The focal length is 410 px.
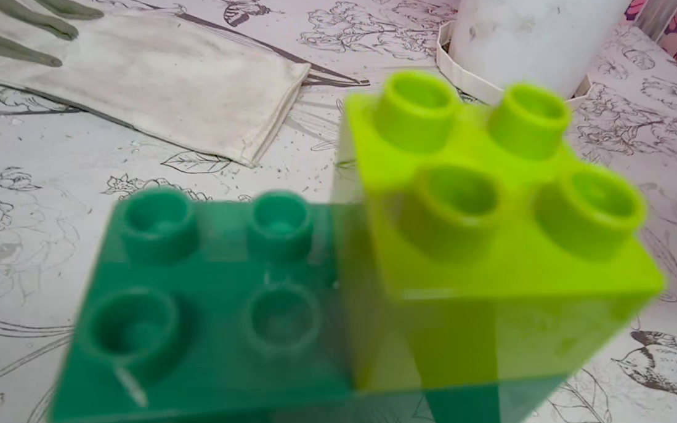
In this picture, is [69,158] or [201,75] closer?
[69,158]

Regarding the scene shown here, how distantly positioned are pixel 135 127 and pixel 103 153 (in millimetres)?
27

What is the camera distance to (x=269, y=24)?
0.426 m

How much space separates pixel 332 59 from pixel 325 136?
0.116m

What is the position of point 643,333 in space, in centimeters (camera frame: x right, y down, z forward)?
(18.0, 6.7, 22.2)

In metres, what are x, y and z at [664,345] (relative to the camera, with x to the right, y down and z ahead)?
(0.190, 0.073, 0.217)

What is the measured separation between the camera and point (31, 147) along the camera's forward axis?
10.51 inches

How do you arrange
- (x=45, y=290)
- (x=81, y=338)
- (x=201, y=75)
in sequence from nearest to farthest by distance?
(x=81, y=338) < (x=45, y=290) < (x=201, y=75)

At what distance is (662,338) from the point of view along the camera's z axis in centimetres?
22.0

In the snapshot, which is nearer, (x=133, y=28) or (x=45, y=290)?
(x=45, y=290)

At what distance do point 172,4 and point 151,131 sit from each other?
19.8 cm

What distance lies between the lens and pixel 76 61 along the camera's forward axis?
320mm

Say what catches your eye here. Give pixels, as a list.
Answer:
- lime brick [497,233]
- dark green long brick [196,334]

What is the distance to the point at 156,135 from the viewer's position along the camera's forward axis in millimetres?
283

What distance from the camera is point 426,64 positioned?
1.376 ft

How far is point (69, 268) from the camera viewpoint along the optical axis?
214 mm

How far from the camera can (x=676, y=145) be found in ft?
1.254

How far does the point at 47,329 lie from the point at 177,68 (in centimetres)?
20.5
